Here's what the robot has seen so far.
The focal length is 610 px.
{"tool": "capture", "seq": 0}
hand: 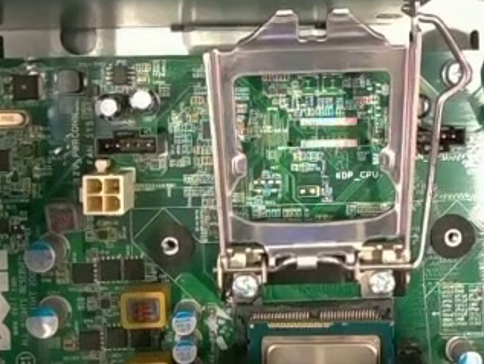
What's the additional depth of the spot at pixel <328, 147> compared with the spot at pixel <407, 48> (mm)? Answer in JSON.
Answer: {"answer_mm": 27}
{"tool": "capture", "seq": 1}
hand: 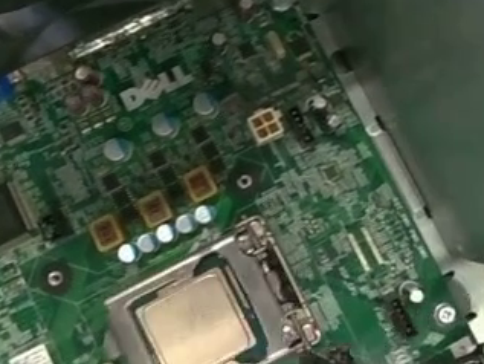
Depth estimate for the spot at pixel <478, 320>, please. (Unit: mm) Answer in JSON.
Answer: {"answer_mm": 232}
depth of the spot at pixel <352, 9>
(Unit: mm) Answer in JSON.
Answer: {"answer_mm": 203}
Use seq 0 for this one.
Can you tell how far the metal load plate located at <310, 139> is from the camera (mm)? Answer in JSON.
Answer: {"answer_mm": 159}
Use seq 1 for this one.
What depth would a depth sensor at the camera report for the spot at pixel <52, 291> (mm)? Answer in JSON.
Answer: {"answer_mm": 224}
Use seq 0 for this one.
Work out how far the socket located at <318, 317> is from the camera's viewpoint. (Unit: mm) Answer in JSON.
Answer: {"answer_mm": 155}
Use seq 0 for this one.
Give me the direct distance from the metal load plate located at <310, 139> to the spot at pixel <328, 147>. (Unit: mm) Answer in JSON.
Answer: {"answer_mm": 5}
